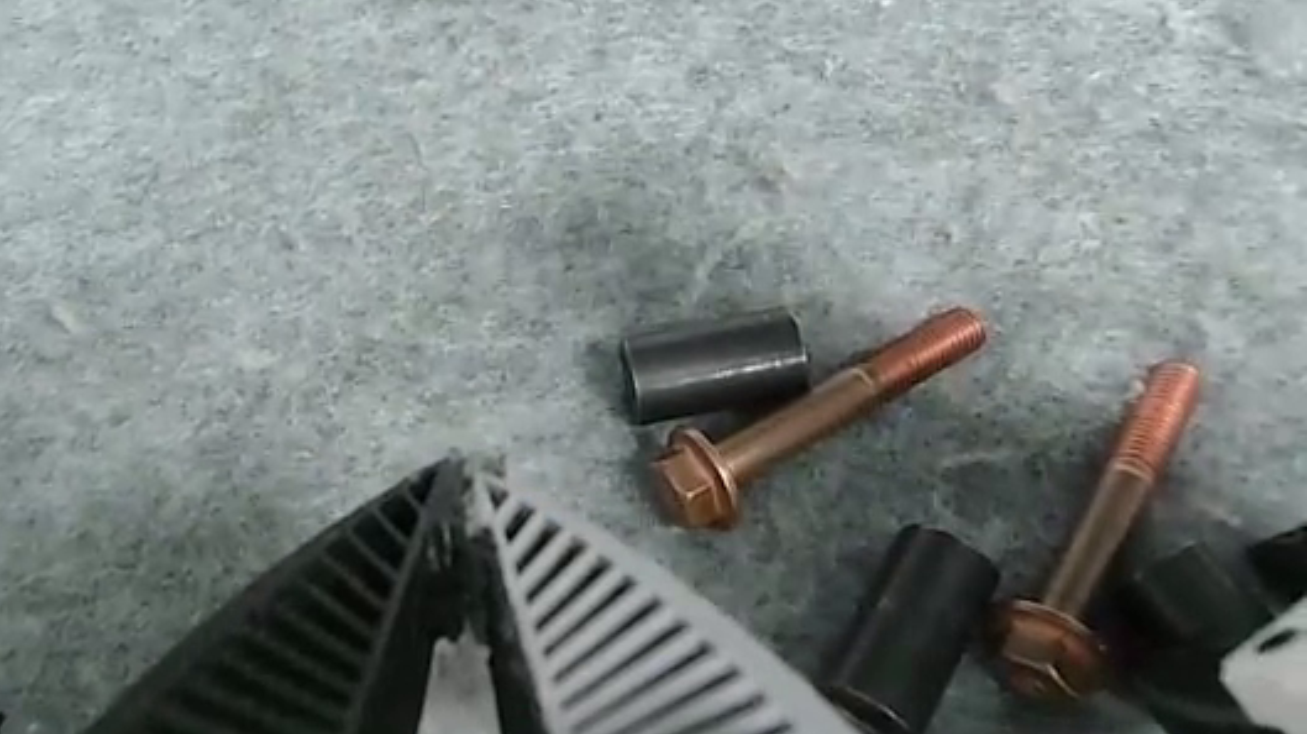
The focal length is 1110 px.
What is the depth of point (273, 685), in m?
0.094
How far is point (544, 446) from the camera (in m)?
0.213
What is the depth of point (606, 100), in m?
0.264
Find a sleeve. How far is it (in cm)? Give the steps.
Location: (715, 367)
Opposite edges: (624, 378), (805, 352)
Apparent size = √((805 − 624)² + (378 − 352)²) = 183 px
Physical size ≈ 3.4 cm
Distance from the camera = focal length × physical size / apparent size = 1110 × 3.4 / 183 = 20.6 cm
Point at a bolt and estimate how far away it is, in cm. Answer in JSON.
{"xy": [814, 416], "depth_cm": 20.3}
